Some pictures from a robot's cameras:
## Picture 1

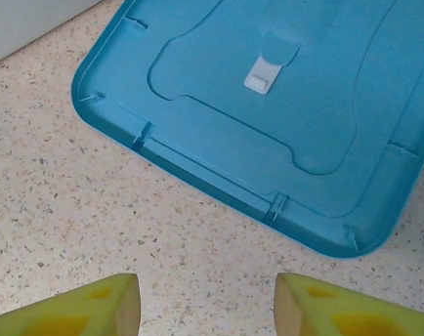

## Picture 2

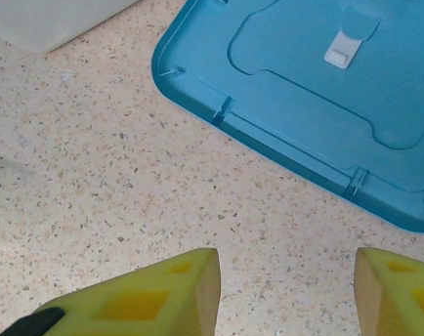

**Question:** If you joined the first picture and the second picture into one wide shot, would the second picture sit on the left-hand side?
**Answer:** yes

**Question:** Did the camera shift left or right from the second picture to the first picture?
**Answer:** right

